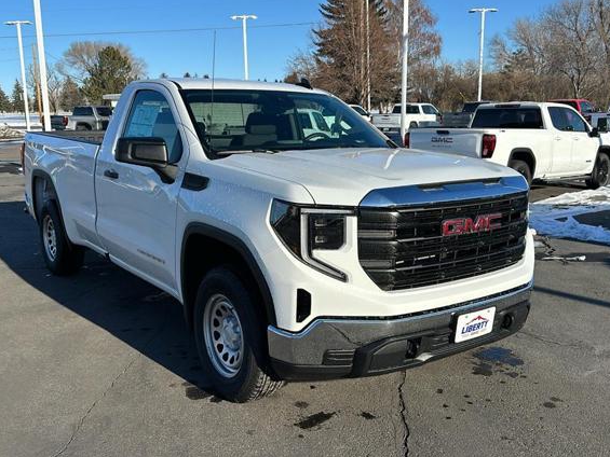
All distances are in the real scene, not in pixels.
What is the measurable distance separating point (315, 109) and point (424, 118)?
2895 cm

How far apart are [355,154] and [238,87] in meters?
1.22

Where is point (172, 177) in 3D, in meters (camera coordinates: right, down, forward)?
(-0.86, -0.33, 3.81)

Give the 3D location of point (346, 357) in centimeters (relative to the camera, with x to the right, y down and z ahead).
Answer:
(21, 65, 295)

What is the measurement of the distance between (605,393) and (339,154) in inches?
89.3

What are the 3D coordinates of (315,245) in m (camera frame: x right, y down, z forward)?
(0.05, 0.08, 2.91)

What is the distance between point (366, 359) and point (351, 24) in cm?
2935

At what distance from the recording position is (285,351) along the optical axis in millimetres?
2973

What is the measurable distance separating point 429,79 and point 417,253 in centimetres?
5702

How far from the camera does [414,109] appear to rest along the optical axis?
33.2 metres

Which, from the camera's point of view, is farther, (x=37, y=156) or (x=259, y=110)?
(x=37, y=156)

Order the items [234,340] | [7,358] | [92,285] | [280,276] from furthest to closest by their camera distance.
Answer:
[92,285] → [7,358] → [234,340] → [280,276]

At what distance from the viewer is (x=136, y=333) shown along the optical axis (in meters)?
4.81

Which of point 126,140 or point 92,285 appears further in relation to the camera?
point 92,285

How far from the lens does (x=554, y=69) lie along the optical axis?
2120 inches

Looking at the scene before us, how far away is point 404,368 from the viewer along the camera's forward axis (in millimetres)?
3063

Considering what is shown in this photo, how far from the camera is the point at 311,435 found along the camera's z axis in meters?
3.28

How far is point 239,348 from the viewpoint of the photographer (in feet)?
11.5

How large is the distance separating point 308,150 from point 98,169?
195 cm

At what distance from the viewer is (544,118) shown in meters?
11.6

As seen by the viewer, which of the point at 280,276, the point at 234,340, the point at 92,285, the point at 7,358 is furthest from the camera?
the point at 92,285

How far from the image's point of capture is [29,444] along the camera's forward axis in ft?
10.6
